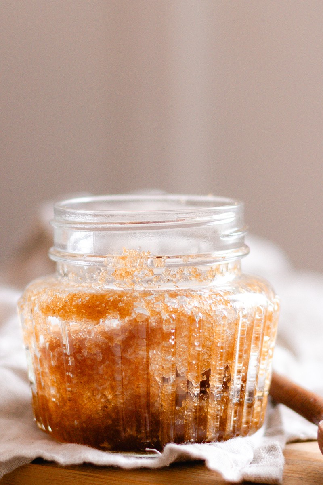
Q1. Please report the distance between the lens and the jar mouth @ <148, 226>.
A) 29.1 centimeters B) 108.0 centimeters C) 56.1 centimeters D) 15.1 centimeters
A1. A

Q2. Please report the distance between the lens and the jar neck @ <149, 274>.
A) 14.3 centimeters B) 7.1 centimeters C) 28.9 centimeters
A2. C

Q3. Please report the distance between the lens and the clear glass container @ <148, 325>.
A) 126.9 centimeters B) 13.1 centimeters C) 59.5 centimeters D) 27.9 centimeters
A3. D

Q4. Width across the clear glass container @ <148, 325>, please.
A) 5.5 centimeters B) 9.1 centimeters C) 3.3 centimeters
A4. B

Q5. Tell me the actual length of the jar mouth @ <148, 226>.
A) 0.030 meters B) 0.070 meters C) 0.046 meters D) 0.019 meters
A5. B

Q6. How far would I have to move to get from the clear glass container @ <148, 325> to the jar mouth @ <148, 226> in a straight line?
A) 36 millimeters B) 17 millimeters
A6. A

